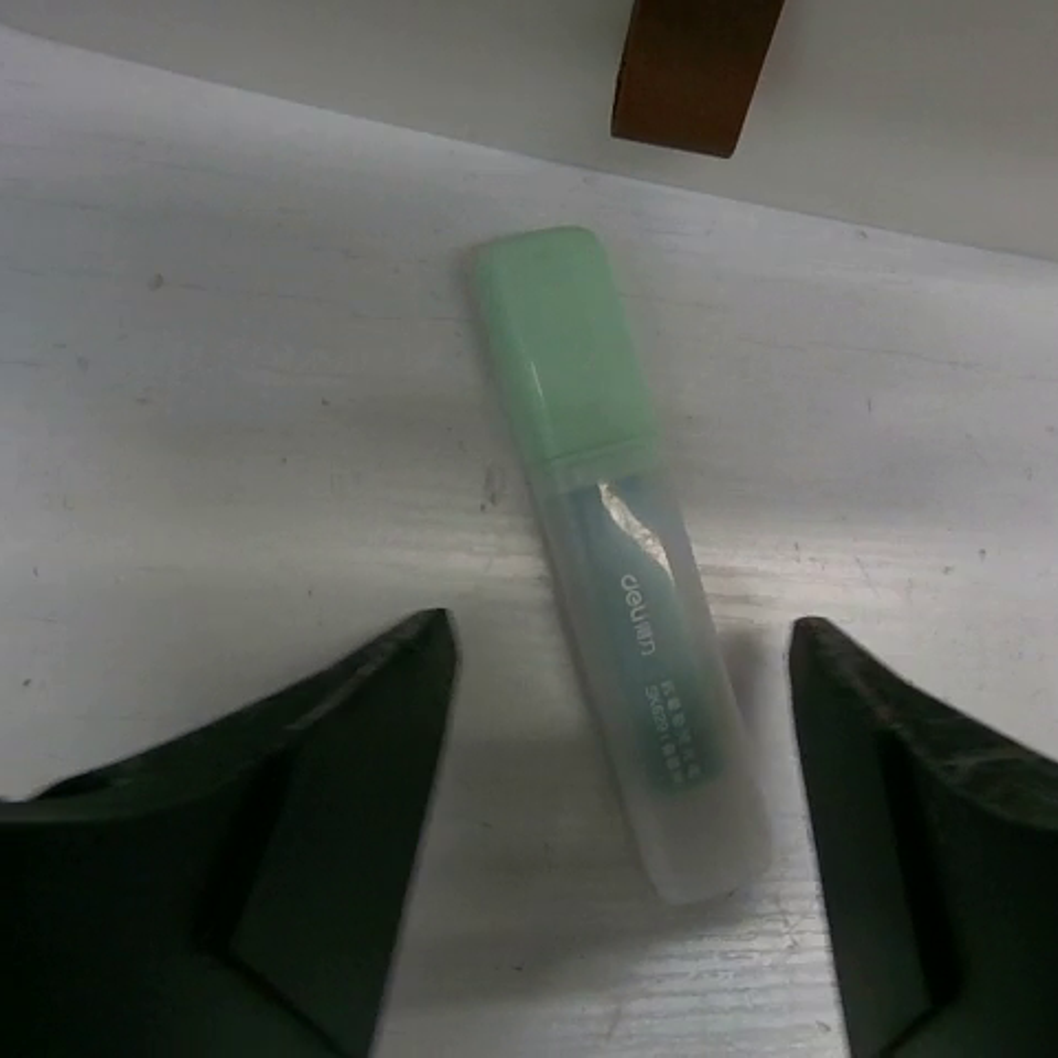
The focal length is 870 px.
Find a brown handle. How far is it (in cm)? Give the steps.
Position in the image: (699, 67)
Edges: (622, 52), (757, 82)
Span in pixels = √((757 − 622)² + (82 − 52)²) = 138 px
Actual span ≈ 2.0 cm
Depth = focal length × actual span ÷ span in pixels = 870 × 2.0 ÷ 138 = 12.6 cm
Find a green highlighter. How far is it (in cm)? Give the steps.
Position in the image: (611, 552)
Edges: (522, 233), (720, 893)
Span in pixels = √((720 − 522)² + (893 − 233)²) = 689 px
Actual span ≈ 12.4 cm
Depth = focal length × actual span ÷ span in pixels = 870 × 12.4 ÷ 689 = 15.7 cm
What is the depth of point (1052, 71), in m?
0.126
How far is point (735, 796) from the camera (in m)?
0.152
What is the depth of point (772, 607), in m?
0.166
